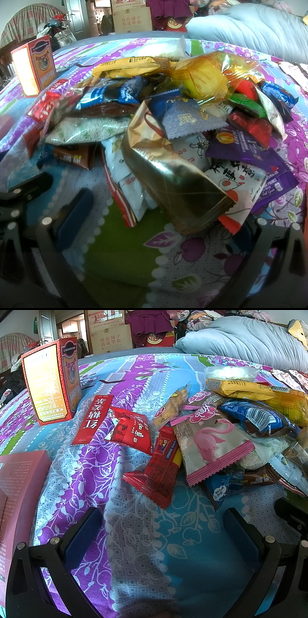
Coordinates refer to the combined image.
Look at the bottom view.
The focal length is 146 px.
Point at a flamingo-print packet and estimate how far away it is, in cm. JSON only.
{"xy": [211, 443], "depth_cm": 10.3}
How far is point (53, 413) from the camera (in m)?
0.177
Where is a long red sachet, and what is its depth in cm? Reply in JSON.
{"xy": [94, 420], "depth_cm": 16.6}
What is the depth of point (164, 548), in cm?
8.7
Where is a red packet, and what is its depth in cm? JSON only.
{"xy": [157, 473], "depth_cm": 10.6}
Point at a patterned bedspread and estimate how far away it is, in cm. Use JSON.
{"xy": [140, 559], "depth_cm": 7.8}
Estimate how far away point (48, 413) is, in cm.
17.3
